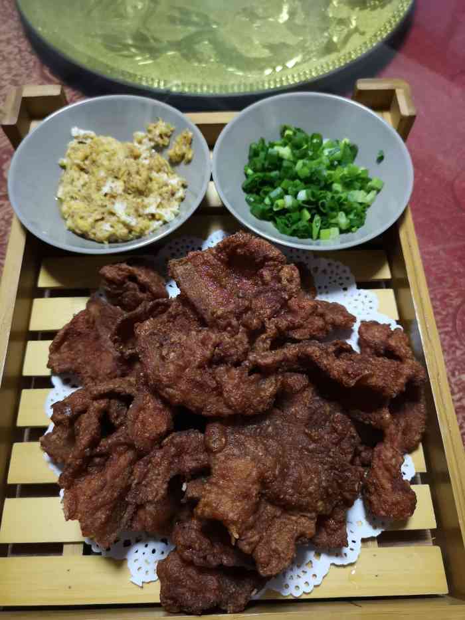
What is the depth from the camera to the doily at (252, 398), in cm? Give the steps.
Opposite edges: (41, 440), (415, 440)
True size across the line of sight ≈ 23.1 cm
Apparent size = 415 - 41 = 374 px
Focal length ≈ 480 px
Depth = focal length × true size / apparent size = 480 × 23.1 / 374 = 29.6 cm
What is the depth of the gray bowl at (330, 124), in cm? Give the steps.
Opposite edges: (211, 171), (413, 171)
True size across the line of sight ≈ 13.8 cm
Apparent size = 413 - 211 = 202 px
Depth = focal length × true size / apparent size = 480 × 13.8 / 202 = 32.8 cm
